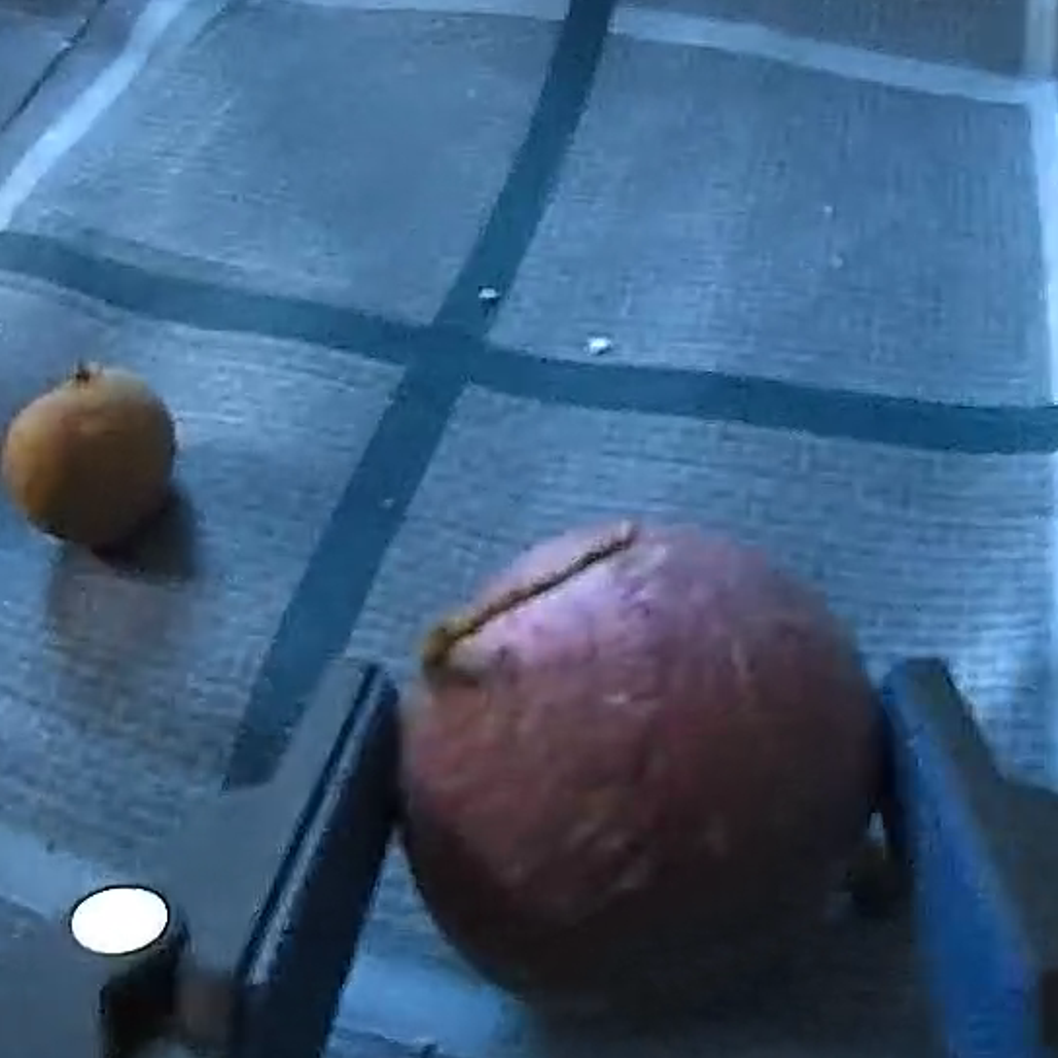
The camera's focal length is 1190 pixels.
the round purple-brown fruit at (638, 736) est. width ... 4 cm
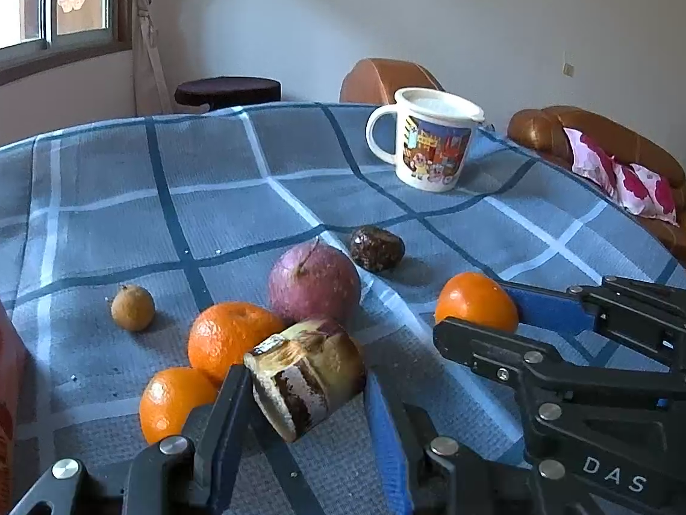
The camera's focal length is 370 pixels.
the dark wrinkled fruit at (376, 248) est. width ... 4 cm
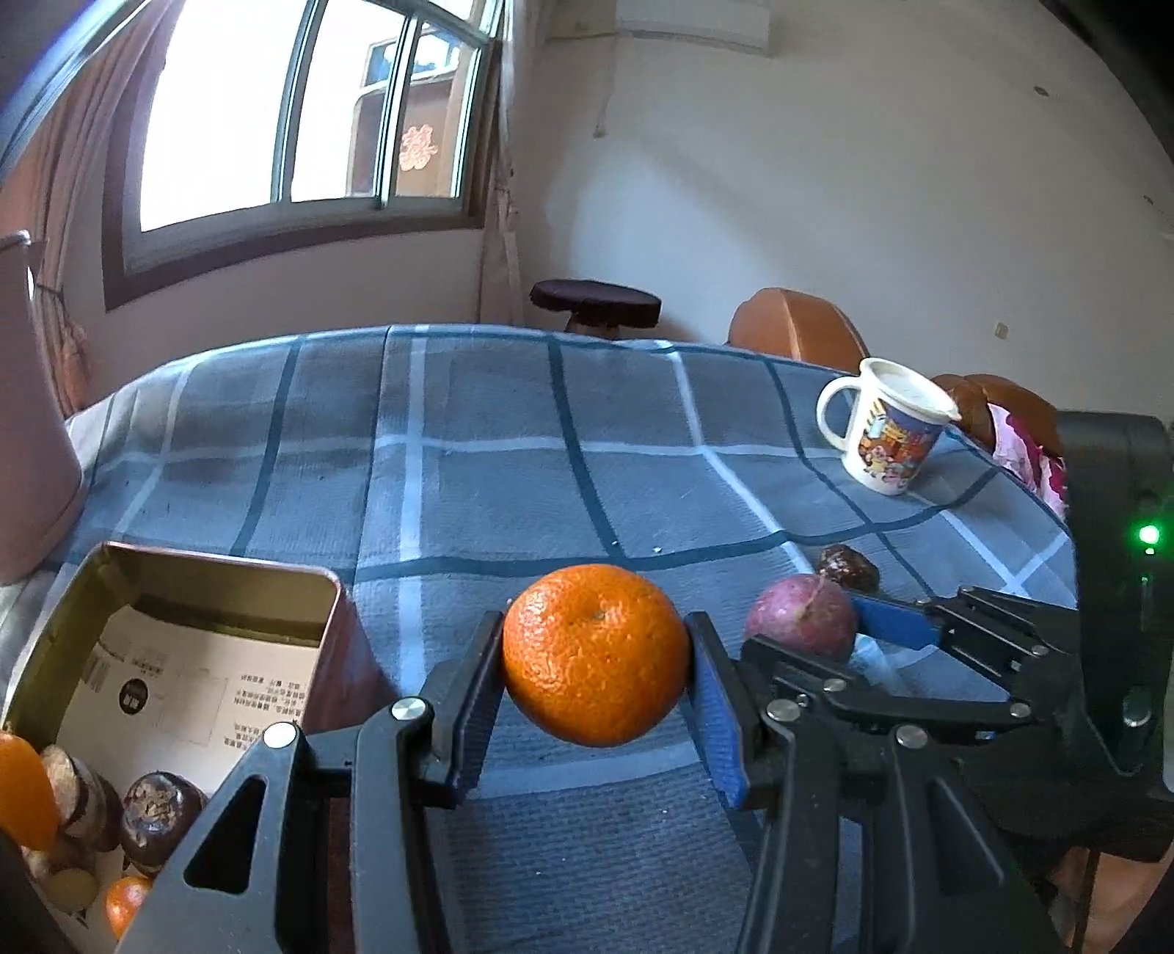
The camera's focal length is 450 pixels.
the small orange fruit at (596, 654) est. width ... 4 cm
